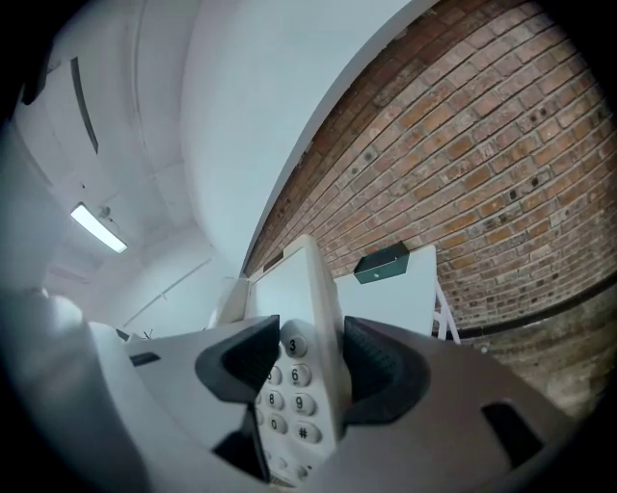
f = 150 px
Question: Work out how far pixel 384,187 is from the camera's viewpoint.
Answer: about 54.0 centimetres

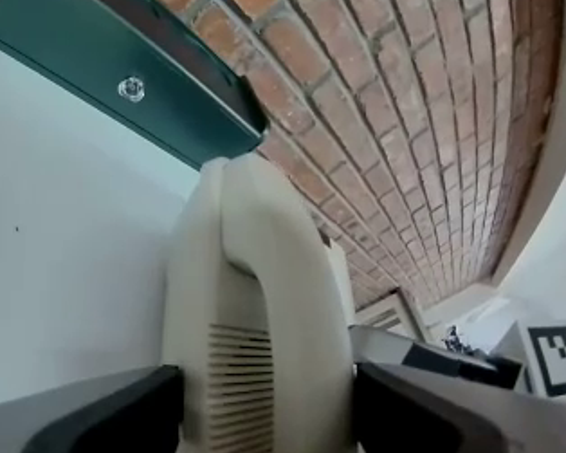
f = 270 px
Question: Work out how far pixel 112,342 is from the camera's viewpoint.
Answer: about 12.3 centimetres

